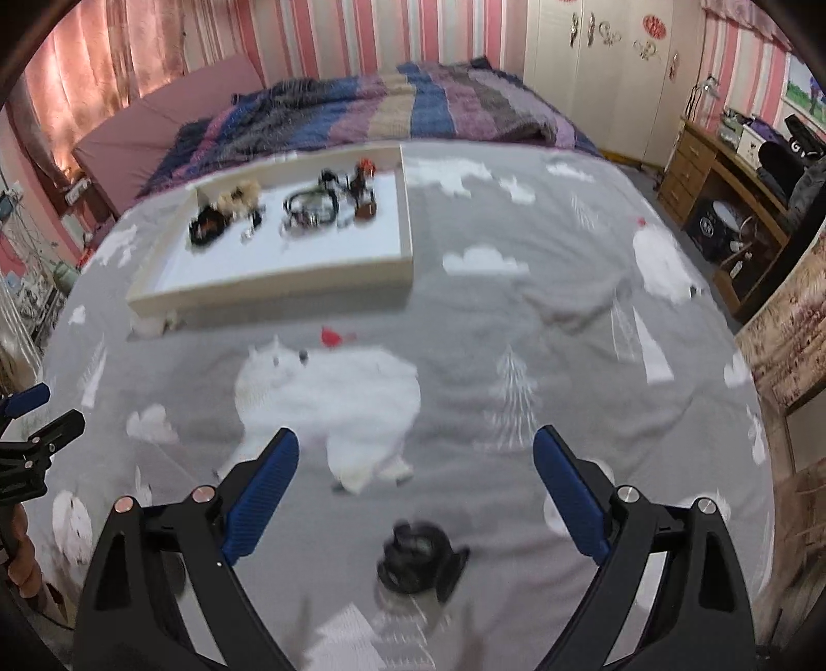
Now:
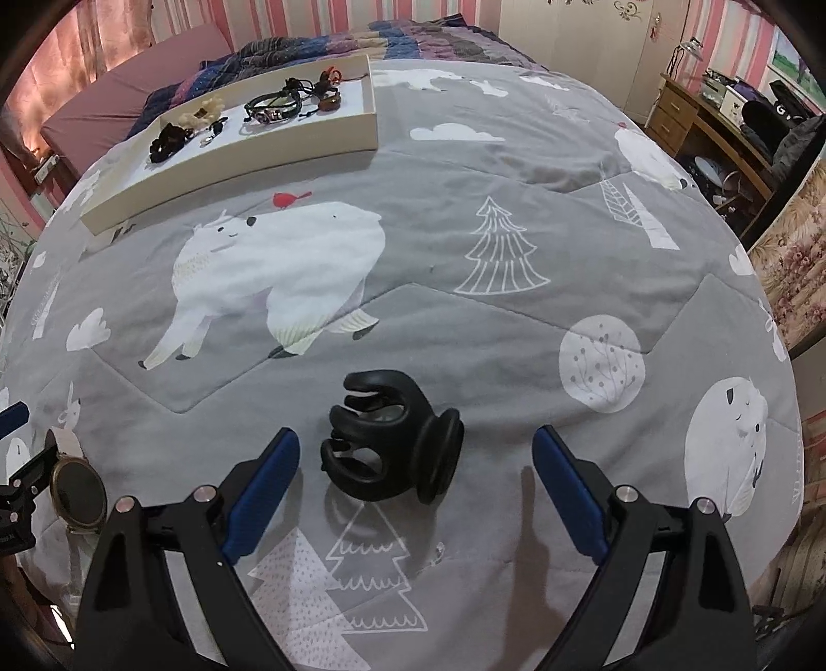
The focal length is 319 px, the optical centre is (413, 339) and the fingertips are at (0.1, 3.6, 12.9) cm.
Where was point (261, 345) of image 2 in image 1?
[323, 478]
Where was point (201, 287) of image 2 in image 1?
[264, 418]
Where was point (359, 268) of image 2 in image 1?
[399, 423]
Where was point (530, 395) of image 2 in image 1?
[520, 526]
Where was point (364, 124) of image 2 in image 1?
[401, 268]
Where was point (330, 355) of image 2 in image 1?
[379, 496]
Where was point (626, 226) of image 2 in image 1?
[626, 364]
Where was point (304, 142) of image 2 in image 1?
[346, 277]
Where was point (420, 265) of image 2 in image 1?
[448, 423]
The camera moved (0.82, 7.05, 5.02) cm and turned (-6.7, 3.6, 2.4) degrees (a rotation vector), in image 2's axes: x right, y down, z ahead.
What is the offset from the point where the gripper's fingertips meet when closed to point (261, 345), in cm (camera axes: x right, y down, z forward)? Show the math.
Match in image 1: (323, 478)
Lens distortion: too large to triangulate
Depth by eye ~ 14.6 cm
Right of the camera ~ -7.6 cm
Down from the camera ~ 0.3 cm
Offset = (right, down, depth) - fingertips = (-7.6, 0.3, 14.6) - (0.1, 3.6, 12.9) = (-7.7, -3.3, 1.7) cm
Would closing now pinch that exact spot? no
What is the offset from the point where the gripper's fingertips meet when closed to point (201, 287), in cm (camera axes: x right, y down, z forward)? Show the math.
Match in image 1: (264, 418)
Lens distortion: too large to triangulate
Depth by eye ~ 16.1 cm
Right of the camera ~ -12.9 cm
Down from the camera ~ -3.1 cm
Offset = (right, down, depth) - fingertips = (-12.9, -3.1, 16.1) - (0.1, 3.6, 12.9) = (-13.0, -6.7, 3.2) cm
Would closing now pinch that exact spot? no
